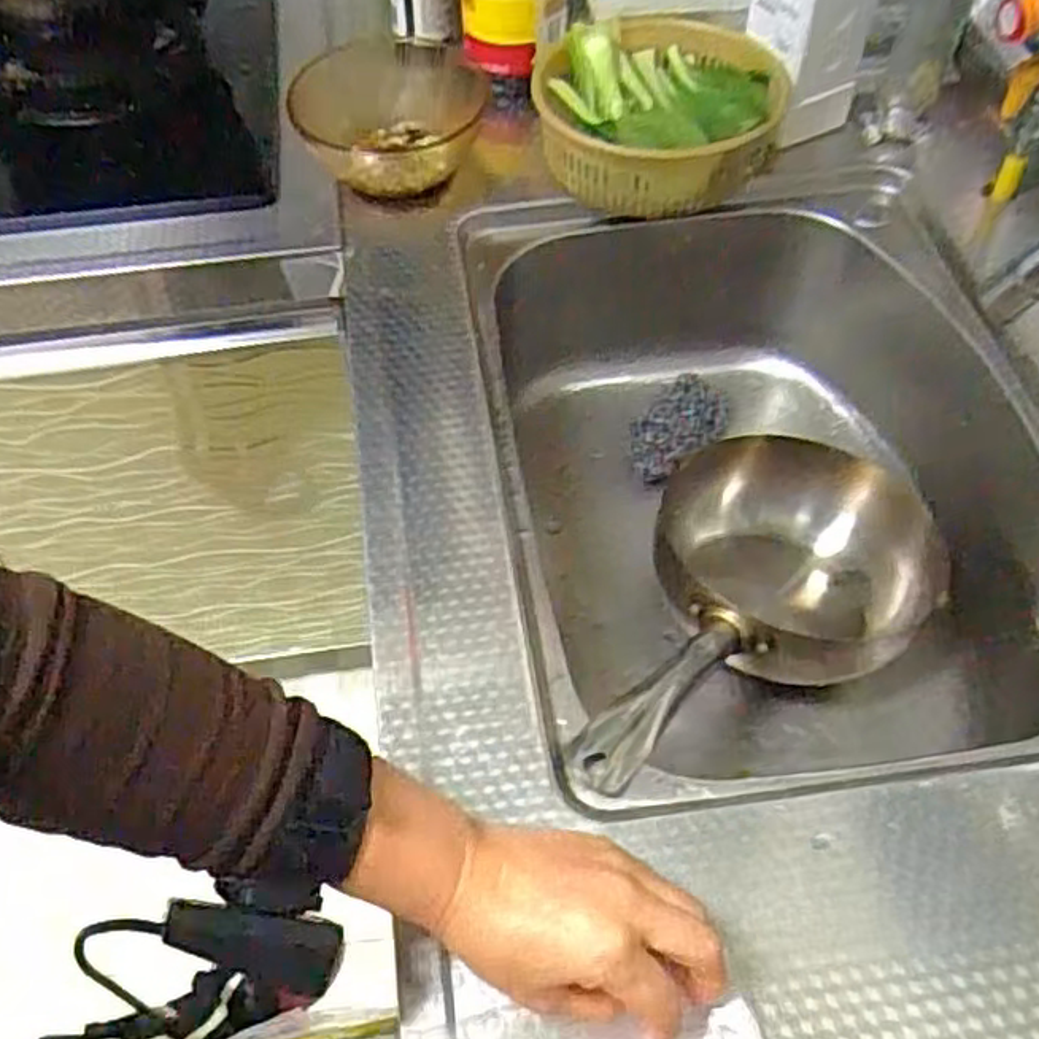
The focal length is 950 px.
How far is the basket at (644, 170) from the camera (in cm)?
80.4
